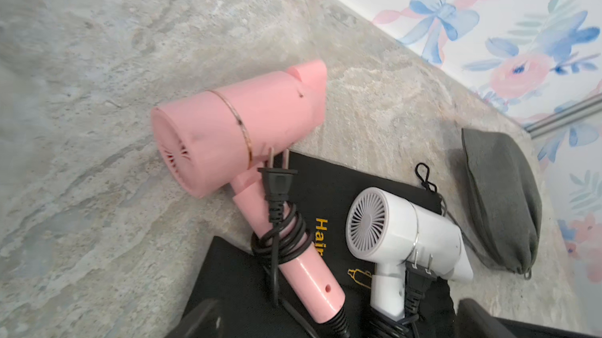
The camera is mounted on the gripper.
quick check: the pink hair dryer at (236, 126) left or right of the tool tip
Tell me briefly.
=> Left, no doubt.
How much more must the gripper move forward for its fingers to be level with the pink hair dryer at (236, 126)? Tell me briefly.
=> 11.6 cm ahead.
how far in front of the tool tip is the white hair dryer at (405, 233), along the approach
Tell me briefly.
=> 13.1 cm or so.
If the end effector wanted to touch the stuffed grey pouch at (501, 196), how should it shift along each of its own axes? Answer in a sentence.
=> Move the gripper 25.2 cm to the right, 15.0 cm down and 28.4 cm forward.
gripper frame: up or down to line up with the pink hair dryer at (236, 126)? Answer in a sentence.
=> For pointing at the pink hair dryer at (236, 126), the required vertical shift in the tool frame is up.
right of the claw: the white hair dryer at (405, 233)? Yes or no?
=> yes
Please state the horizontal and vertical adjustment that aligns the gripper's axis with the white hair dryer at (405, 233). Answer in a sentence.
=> The alignment correction needed for the white hair dryer at (405, 233) in the end effector's frame is 6.1 cm to the right and 8.3 cm down.
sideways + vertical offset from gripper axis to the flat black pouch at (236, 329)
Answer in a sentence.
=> The in-plane displacement from the gripper axis to the flat black pouch at (236, 329) amounts to 7.7 cm to the left and 10.8 cm down.
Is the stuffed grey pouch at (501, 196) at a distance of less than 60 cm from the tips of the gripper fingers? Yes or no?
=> yes
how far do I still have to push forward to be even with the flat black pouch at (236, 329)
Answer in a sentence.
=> I'd say 6.2 cm.
